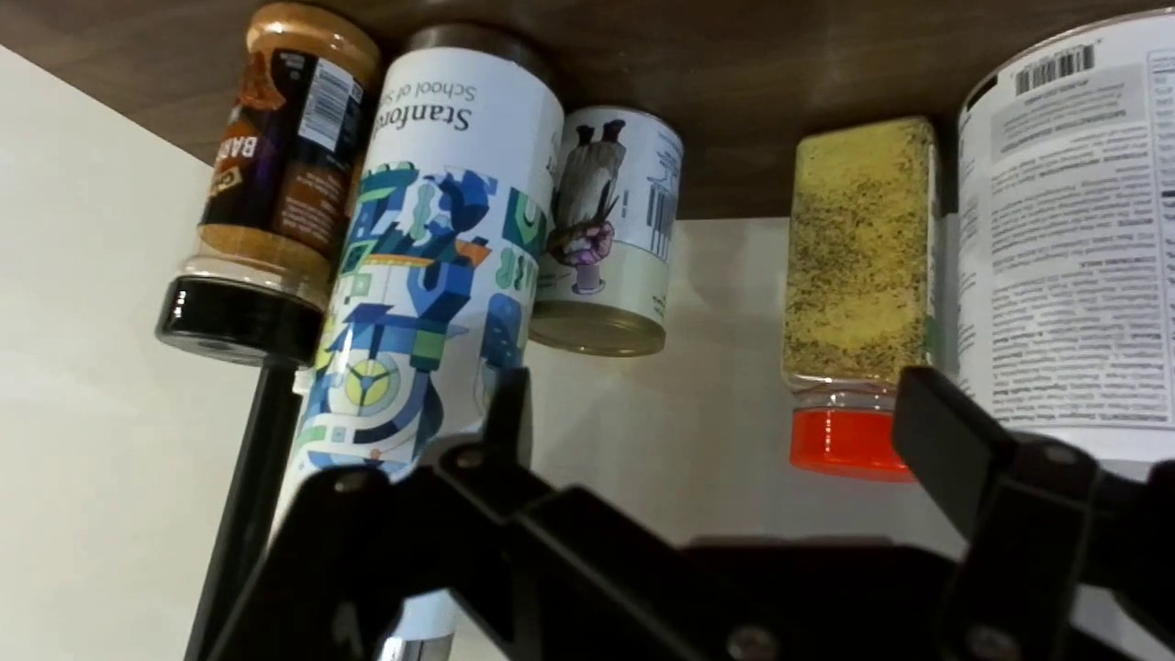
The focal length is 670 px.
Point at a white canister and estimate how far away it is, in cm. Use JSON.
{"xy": [1070, 229], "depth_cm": 20.5}
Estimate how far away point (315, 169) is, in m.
0.258
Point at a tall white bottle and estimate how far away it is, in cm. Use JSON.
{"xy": [441, 210], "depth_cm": 23.9}
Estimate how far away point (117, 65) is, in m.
0.323
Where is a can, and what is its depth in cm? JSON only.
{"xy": [625, 220], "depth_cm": 29.3}
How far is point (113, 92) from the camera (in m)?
0.350
